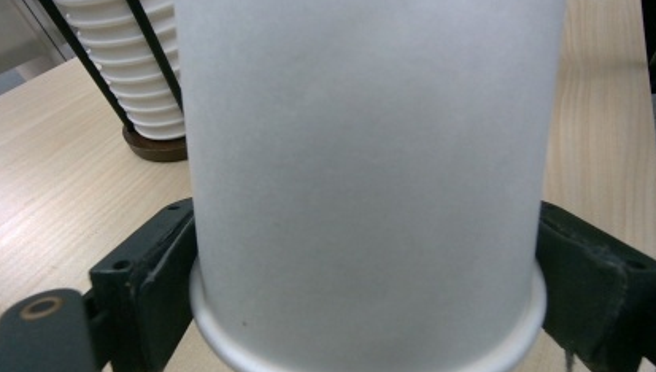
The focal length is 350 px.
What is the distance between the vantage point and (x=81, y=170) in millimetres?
266

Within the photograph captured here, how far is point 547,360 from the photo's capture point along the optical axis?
0.136 m

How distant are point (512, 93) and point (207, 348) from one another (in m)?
0.162

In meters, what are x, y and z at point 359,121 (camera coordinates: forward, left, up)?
(0.046, -0.004, 0.009)

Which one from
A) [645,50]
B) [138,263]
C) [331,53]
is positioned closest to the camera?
[331,53]

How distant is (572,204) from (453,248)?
17.4cm

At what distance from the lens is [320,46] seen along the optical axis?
44mm

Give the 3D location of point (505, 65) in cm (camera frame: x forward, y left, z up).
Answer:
(4.8, -2.5, 1.7)

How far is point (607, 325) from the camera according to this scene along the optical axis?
6.3 centimetres

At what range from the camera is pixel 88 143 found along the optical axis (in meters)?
0.293

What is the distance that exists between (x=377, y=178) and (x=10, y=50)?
1834mm

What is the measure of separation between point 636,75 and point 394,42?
316 millimetres

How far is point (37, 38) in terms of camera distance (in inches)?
54.06

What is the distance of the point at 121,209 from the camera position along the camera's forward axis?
0.230 m

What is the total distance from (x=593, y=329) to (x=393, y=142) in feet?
0.189

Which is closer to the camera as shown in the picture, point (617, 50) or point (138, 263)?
point (138, 263)

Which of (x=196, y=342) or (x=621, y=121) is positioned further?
(x=621, y=121)

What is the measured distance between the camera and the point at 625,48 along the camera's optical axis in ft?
0.936

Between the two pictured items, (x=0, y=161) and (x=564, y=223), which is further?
(x=0, y=161)

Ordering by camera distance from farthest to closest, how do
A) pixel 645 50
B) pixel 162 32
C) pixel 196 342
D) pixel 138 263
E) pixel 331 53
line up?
1. pixel 645 50
2. pixel 162 32
3. pixel 196 342
4. pixel 138 263
5. pixel 331 53

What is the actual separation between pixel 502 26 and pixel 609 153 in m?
0.219

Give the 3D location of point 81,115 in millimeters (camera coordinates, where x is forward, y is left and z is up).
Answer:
(331, 239, 69)

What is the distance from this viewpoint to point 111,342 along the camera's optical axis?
64 millimetres
